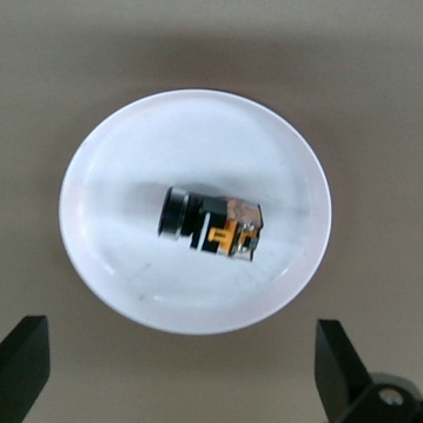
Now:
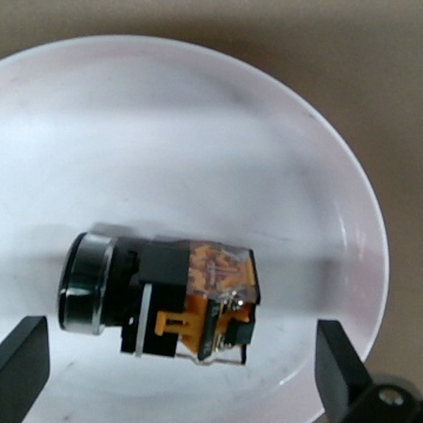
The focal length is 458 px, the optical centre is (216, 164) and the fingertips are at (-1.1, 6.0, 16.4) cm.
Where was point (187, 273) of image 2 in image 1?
[226, 211]
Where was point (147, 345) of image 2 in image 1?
[204, 246]
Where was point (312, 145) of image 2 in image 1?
[296, 151]
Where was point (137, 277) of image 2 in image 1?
[202, 209]
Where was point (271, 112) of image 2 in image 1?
[275, 132]
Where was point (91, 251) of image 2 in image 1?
[177, 197]
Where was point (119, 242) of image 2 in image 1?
[191, 193]
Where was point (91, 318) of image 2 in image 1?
[176, 231]
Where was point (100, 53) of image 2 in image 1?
[191, 96]
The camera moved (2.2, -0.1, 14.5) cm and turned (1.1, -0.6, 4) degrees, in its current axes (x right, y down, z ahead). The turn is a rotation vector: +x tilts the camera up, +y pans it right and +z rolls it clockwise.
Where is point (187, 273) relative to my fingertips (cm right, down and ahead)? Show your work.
Same point in image 1: (226, 211)
Lens distortion: small
Without the rotation = (226, 211) rotated by (-1.1, 0.6, -4) degrees = (234, 219)
Parallax in y = 219 − 273 = -54 px
Pixels from centre = 219 − 164 = 55 px
Depth = (focal length × move down − pixels from centre × move ahead) ÷ parallax = (458 × (-0.1) − 55 × 14.5) ÷ (-54) = (-45.8 − 797.5) ÷ (-54) = -843.3 ÷ (-54) = 15.6 cm
Right of the camera = (x − centre x) × depth ÷ focal length = (187 − 216) × 15.6 ÷ 458 = -1.0 cm
Down from the camera = (y − centre y) × depth ÷ focal length = (273 − 164) × 15.6 ÷ 458 = 3.7 cm
Offset = (right, down, depth) − fingertips = (-1.0, 3.7, 15.6) − (-1.1, 6.0, 16.4) = (0.1, -2.3, -0.8) cm
Between the fingers? no
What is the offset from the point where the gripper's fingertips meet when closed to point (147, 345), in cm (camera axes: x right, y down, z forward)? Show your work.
Same point in image 1: (204, 246)
Lens distortion: small
Without the rotation = (204, 246) rotated by (-1.1, 0.6, -4) degrees = (215, 256)
Parallax in y = 256 − 345 = -89 px
Pixels from centre = 256 − 164 = 92 px
Depth = (focal length × move down − pixels from centre × move ahead) ÷ parallax = (458 × (-0.1) − 92 × 14.5) ÷ (-89) = (-45.8 − 1334) ÷ (-89) = -1379.8 ÷ (-89) = 15.5 cm
Right of the camera = (x − centre x) × depth ÷ focal length = (147 − 216) × 15.5 ÷ 458 = -2.3 cm
Down from the camera = (y − centre y) × depth ÷ focal length = (345 − 164) × 15.5 ÷ 458 = 6.1 cm
Offset = (right, down, depth) − fingertips = (-2.3, 6.1, 15.5) − (-1.1, 6.0, 16.4) = (-1.2, 0.1, -0.9) cm
Between the fingers? yes
